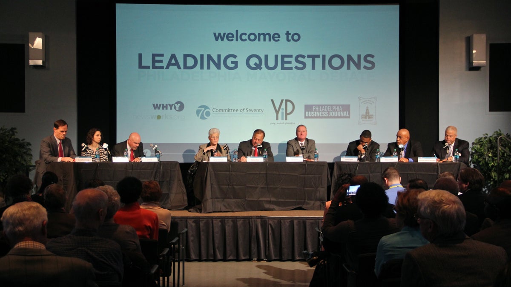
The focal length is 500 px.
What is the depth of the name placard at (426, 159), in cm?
576.6
